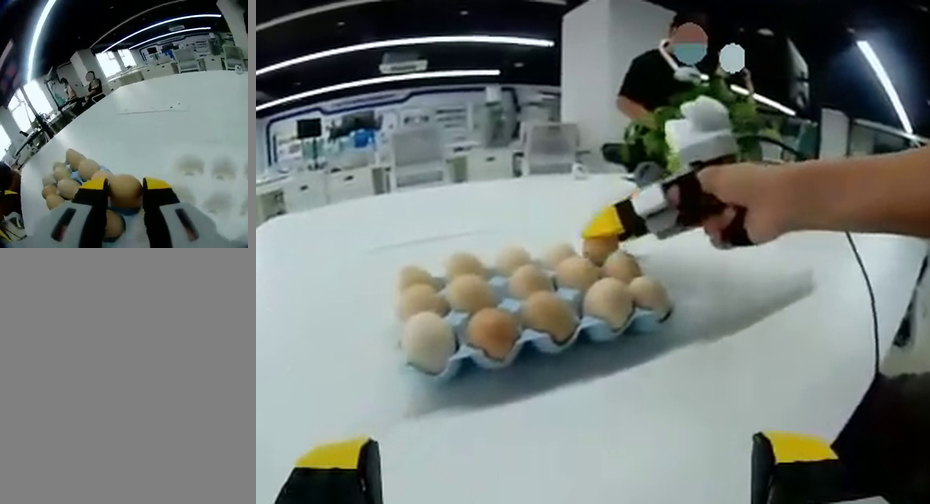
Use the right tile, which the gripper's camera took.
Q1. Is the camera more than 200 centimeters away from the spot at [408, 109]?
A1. Yes

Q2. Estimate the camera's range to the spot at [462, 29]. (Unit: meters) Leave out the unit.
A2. 3.821

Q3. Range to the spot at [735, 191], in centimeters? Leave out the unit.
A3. 29.2

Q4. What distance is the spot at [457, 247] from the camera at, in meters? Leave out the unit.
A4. 0.505

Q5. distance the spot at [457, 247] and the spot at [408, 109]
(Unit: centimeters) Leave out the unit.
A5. 669.0

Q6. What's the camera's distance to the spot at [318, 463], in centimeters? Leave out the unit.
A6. 5.9

